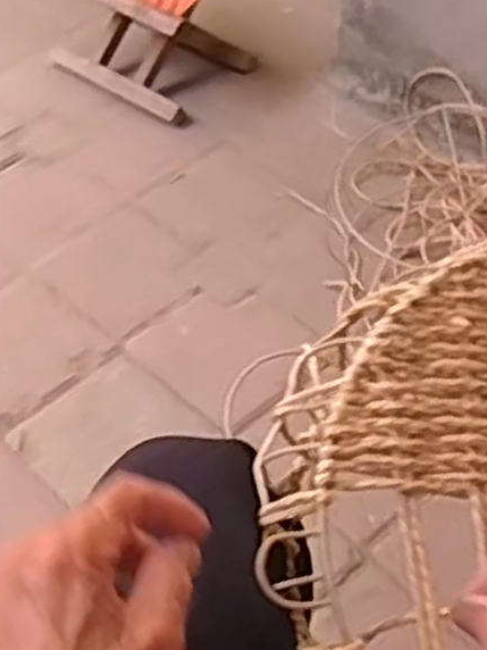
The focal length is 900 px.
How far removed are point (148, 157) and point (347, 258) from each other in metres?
0.38

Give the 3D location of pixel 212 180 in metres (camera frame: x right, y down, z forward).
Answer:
(-0.052, -0.225, 1.443)

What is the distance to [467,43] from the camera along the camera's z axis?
1414mm

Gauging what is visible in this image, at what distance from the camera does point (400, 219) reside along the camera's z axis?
55.03 inches

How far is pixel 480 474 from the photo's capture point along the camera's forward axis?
0.41 m

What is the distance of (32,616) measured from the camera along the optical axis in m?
0.29

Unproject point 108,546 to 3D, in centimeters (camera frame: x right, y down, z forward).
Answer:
(-4.7, 7.7, 30.9)

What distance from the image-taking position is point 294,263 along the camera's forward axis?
1337 millimetres

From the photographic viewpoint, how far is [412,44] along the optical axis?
1.48 meters

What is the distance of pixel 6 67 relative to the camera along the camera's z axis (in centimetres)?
159.8

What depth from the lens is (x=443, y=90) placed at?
148.7 cm

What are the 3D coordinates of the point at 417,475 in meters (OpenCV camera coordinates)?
(0.074, 0.066, 0.403)

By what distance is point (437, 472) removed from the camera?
40.6 cm
